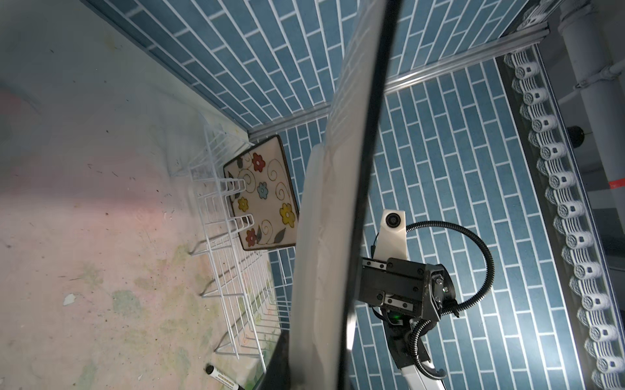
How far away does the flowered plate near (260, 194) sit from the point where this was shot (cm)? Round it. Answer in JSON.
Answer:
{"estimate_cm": 50}
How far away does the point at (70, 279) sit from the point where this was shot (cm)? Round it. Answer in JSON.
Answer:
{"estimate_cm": 25}
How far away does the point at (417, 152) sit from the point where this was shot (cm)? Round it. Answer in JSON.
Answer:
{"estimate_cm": 71}
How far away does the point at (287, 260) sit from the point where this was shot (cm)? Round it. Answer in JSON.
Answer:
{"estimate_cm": 80}
